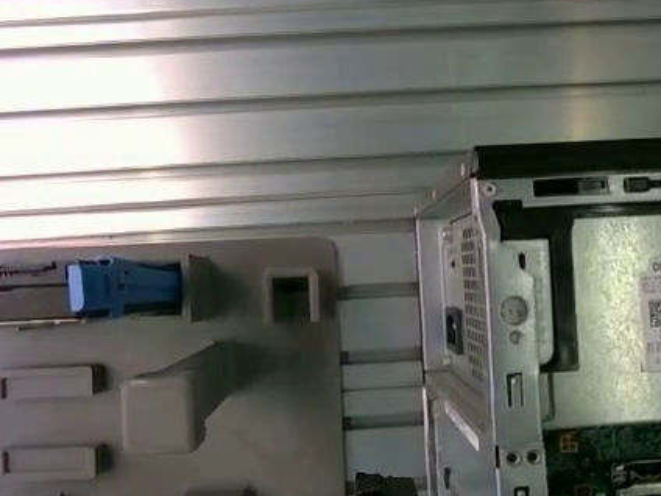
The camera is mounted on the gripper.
What is the direct line distance between the point at (493,131) and the point at (381,158) in inches? Format: JSON

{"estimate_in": 2.9}

Please report the distance between the lens and the point at (493,131). I need it in inches. Format: JSON

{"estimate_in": 15.1}

What's nearer the camera in this picture, the point at (278,333) or the point at (505,166)? Format: JSON

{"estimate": "point at (505,166)"}

Next: the point at (381,158) or the point at (583,372), which is closer to the camera? Format: JSON

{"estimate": "point at (583,372)"}

quick check: the point at (647,407) or the point at (254,485) closer to cam? Format: JSON

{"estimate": "point at (647,407)"}

